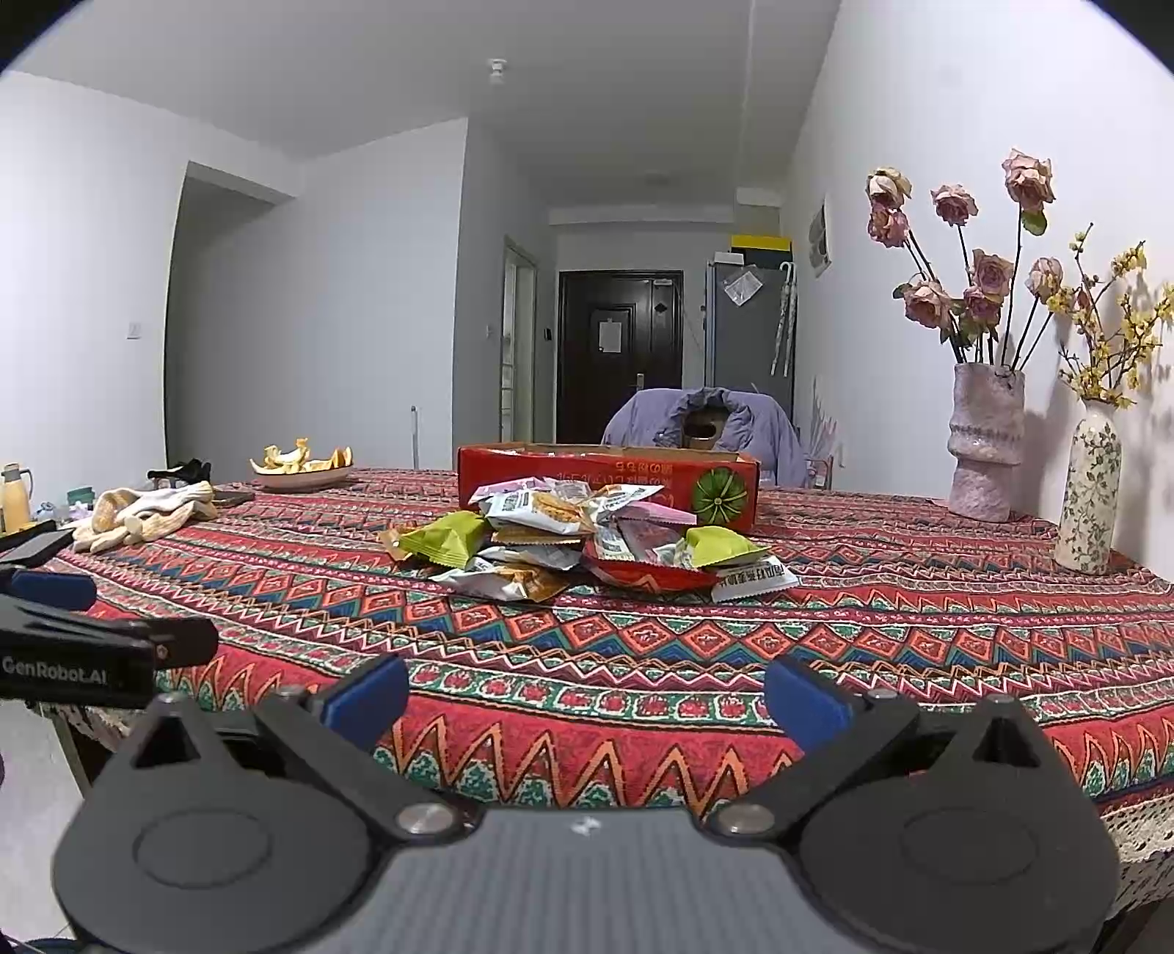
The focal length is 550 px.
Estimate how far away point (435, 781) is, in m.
0.200
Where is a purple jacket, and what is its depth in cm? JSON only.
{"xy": [654, 415], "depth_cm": 153.1}
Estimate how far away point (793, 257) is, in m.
2.894
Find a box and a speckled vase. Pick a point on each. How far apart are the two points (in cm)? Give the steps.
Box: at (715, 485), depth ≈ 53.9 cm
Speckled vase: at (988, 395), depth ≈ 62.6 cm
Offset in the image plane ≈ 48.2 cm
Depth offset = 62.6 - 53.9 = 8.7 cm
Total distance = sqrt(offset in the image plane^2 + depth offset^2) = sqrt(48.2^2 + 8.7^2) = 49.0 cm
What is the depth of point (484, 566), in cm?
39.6
